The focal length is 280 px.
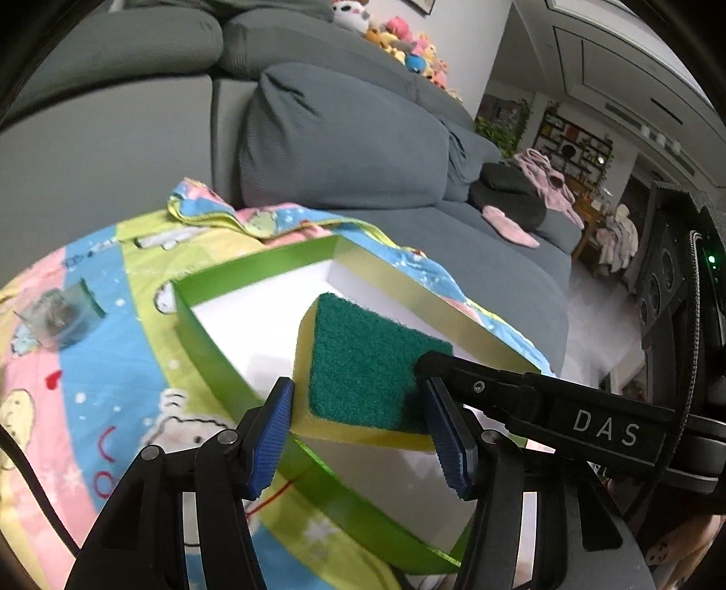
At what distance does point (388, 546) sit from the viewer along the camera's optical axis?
11.5 centimetres

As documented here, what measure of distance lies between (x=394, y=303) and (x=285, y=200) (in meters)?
0.341

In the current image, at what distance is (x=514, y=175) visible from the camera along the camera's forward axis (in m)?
1.116

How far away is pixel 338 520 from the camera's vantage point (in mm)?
143

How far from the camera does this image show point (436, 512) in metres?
0.167

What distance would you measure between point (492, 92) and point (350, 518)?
16.492ft

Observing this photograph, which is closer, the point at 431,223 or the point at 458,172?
the point at 431,223

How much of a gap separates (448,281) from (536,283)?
37.6 cm

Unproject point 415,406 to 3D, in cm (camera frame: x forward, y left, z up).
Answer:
(12.0, -2.5, -4.3)

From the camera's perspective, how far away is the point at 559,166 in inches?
122.35

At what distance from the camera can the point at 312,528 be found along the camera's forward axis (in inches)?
5.62

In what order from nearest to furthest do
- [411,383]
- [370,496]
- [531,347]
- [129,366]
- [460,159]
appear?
1. [411,383]
2. [370,496]
3. [129,366]
4. [531,347]
5. [460,159]

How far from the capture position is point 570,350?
4.547 ft

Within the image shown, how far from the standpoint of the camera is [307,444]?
0.633ft

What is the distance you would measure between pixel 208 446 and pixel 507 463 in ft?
0.280

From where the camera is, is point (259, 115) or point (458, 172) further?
point (458, 172)

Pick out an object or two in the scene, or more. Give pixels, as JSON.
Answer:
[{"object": "cartoon blanket", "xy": [91, 363]}]

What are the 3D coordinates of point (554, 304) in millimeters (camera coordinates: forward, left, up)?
(548, -459, 15)
